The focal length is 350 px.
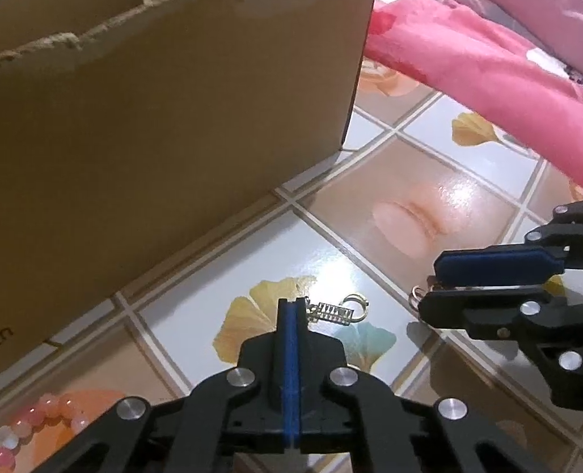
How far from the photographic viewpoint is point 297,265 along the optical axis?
15.5 centimetres

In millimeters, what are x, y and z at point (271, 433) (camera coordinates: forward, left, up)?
(68, 4, -44)

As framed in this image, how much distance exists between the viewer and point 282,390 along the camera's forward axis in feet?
0.261

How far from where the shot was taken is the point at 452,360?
0.131 m

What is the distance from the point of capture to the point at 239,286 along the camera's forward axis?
146mm

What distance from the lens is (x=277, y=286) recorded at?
0.486ft

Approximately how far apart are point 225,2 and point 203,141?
5.2cm

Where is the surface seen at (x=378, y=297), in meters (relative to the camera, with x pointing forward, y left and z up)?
(0.148, -0.038, -0.027)

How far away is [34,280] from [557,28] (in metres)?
0.639

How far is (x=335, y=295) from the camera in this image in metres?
0.148

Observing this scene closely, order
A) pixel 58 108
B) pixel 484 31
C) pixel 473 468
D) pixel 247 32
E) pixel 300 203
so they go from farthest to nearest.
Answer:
pixel 484 31 > pixel 300 203 > pixel 247 32 > pixel 58 108 > pixel 473 468

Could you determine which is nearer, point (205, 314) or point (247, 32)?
point (247, 32)

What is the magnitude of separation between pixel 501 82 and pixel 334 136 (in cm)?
17.4

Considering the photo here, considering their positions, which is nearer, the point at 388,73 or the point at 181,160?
the point at 181,160

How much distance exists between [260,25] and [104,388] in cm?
14.6

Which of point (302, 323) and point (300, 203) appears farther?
point (300, 203)

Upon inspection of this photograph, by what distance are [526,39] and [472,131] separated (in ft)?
1.098

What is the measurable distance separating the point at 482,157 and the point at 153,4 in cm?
20.7

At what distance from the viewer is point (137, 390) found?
0.375ft

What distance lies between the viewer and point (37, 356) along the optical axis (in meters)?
0.115

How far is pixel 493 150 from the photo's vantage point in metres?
0.202

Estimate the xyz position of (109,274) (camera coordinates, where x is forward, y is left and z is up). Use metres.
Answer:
(0.128, 0.074, -0.016)

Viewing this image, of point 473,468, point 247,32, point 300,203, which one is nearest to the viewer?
point 473,468
